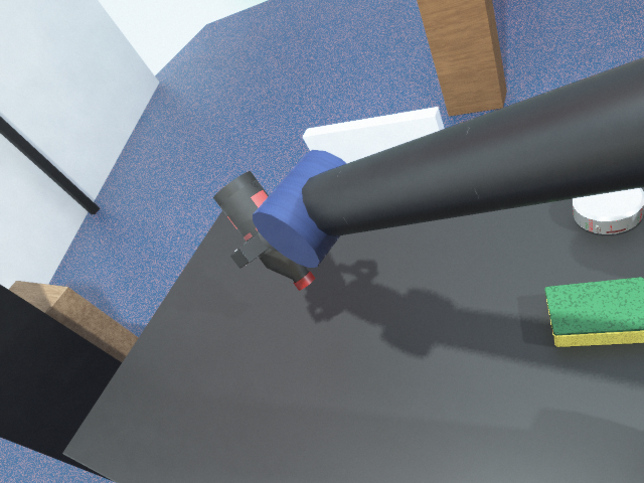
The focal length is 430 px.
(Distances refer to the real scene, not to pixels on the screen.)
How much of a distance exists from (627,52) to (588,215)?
1760 mm

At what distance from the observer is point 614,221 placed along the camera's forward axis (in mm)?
577

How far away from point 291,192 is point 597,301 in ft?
1.328

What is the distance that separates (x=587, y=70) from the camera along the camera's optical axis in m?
1.892

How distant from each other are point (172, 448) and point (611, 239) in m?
0.718

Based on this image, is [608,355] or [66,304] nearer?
[608,355]

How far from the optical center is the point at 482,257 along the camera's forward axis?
66.5 centimetres

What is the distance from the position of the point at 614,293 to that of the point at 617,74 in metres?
0.423

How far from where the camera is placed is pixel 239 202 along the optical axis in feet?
1.893

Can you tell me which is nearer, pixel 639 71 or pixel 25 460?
pixel 639 71

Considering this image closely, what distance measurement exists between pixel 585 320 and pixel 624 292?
58 mm

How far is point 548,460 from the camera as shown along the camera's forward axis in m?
0.460

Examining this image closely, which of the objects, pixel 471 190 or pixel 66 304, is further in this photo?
pixel 66 304

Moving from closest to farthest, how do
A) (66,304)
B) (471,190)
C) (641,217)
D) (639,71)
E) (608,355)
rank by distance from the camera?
(639,71), (471,190), (608,355), (641,217), (66,304)

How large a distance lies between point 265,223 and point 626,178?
0.251 m

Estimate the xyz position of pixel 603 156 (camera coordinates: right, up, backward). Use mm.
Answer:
(117, 35, -179)

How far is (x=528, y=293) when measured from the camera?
59.4 cm

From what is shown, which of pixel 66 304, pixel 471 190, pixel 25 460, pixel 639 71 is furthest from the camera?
pixel 25 460

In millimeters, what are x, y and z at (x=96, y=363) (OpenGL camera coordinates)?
(-720, -389, -1373)

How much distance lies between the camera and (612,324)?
48.9 cm

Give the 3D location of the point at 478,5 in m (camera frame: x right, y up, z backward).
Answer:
(0.607, 0.915, -1.672)

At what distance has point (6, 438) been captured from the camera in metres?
1.168

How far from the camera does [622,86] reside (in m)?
0.171
